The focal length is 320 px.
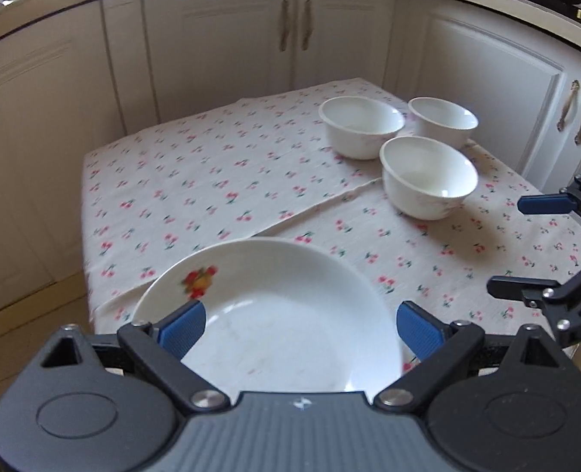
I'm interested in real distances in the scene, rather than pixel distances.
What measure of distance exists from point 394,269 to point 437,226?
0.084 metres

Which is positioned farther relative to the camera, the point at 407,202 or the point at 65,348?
the point at 407,202

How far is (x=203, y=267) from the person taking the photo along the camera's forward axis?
239mm

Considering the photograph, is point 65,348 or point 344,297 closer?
point 65,348

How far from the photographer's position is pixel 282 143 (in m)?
0.427

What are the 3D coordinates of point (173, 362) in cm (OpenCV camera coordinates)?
(-3.2, 3.5, 7.9)

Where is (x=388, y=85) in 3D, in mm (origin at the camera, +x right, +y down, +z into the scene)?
(338, -520, 988)

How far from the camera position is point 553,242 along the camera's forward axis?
0.988ft

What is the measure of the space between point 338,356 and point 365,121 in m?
0.332

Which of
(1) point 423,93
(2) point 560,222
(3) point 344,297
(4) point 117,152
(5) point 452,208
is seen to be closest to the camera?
(3) point 344,297

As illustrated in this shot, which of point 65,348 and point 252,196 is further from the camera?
point 252,196

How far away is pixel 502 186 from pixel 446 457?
443 mm

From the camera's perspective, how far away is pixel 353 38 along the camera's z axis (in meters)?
0.811

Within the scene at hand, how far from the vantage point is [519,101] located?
0.618m

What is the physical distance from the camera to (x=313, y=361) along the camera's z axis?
22.1 cm

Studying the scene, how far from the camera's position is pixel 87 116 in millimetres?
570

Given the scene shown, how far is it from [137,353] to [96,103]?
696 millimetres

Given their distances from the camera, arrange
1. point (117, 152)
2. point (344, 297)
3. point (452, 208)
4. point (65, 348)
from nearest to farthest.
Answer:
point (65, 348), point (344, 297), point (452, 208), point (117, 152)

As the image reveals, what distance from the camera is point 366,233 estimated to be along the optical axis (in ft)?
1.030

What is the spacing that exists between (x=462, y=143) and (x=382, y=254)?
0.242m

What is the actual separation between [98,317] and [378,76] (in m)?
1.058

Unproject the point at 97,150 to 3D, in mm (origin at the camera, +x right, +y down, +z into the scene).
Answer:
(-302, -130, 422)

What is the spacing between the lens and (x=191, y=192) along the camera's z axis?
357 mm
